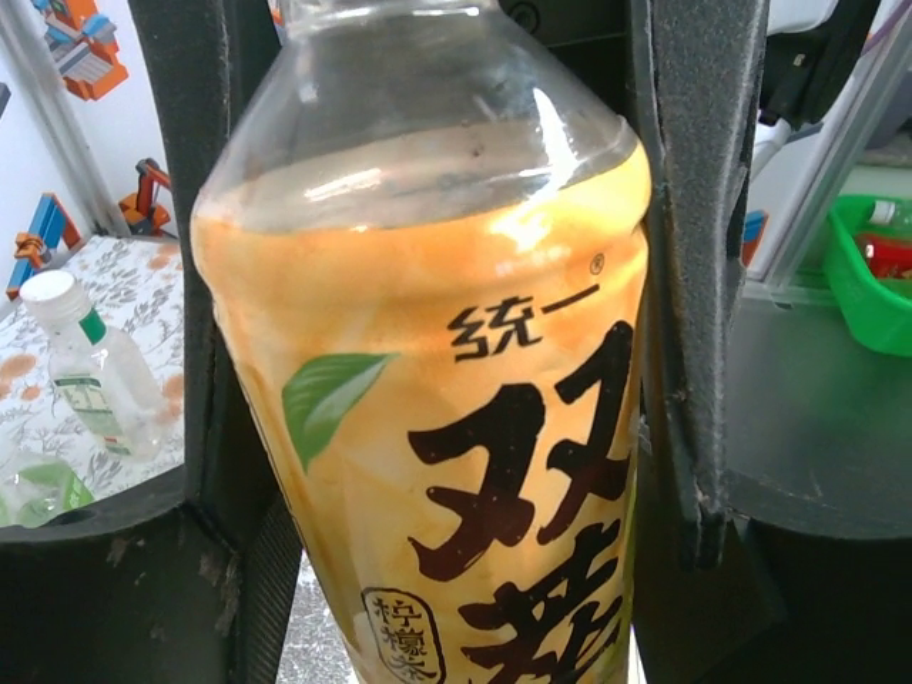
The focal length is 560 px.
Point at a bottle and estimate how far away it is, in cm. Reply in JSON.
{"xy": [416, 228], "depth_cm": 5.1}
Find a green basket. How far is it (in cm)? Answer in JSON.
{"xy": [875, 312], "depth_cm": 66.7}
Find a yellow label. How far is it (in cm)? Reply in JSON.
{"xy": [435, 371], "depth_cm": 5.7}
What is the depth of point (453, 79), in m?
0.061
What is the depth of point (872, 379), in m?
0.653
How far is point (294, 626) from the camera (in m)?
0.447
